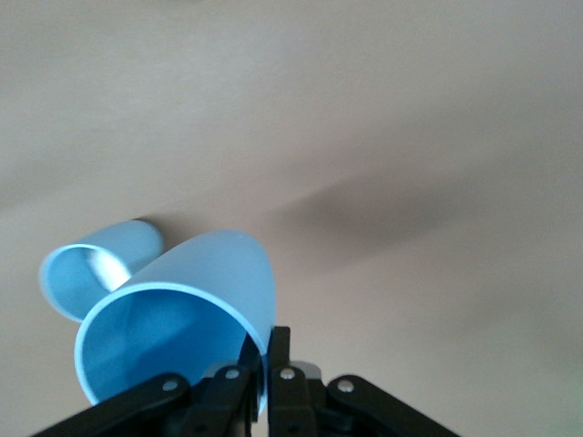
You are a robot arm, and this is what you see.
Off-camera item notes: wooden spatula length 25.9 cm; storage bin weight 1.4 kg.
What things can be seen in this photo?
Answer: Two blue cups, black gripper fingers, a pale surface
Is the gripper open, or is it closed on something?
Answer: The gripper is closed on the rim of the nearer cup.
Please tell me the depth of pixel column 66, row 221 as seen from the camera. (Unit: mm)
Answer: 397 mm
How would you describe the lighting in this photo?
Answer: The lighting is dim and soft, with blurry shadows on the pale surface.
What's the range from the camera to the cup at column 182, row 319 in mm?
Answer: 206 mm
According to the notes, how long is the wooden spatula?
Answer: The wooden spatula is 25.9 cm long.
